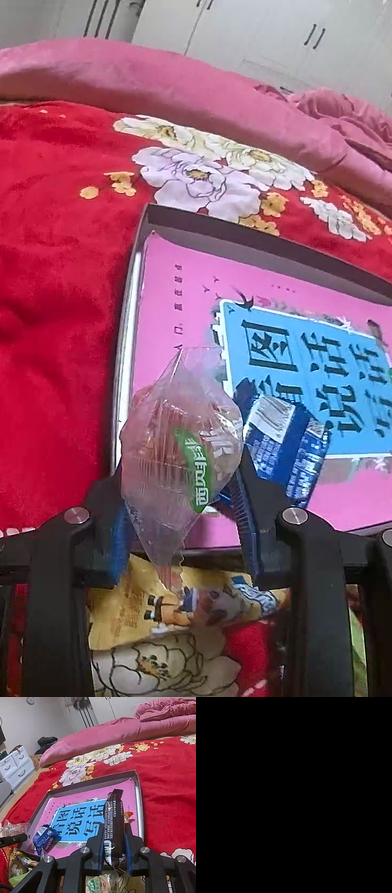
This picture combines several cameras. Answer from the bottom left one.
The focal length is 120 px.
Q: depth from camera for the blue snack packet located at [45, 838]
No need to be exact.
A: Roughly 0.24 m
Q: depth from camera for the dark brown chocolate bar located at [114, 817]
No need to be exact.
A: Roughly 0.10 m
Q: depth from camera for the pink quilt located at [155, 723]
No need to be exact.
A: Roughly 0.51 m
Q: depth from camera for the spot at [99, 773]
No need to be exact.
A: Roughly 0.40 m
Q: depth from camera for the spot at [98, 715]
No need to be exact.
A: Roughly 2.23 m
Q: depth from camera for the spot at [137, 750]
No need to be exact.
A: Roughly 0.42 m
